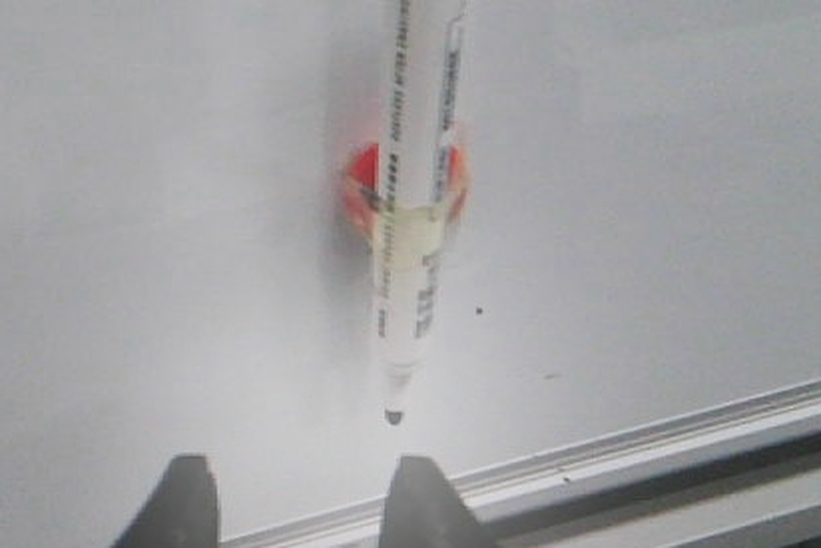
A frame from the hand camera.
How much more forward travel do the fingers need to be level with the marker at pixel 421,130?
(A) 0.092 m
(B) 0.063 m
A
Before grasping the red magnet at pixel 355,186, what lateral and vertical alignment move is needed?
0.014 m to the right, then 0.009 m up
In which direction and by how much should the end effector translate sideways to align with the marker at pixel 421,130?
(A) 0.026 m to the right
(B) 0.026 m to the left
A
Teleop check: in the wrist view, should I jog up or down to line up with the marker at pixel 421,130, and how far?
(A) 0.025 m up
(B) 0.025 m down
A
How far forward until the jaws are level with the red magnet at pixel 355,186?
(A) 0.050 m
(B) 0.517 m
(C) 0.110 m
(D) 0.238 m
C
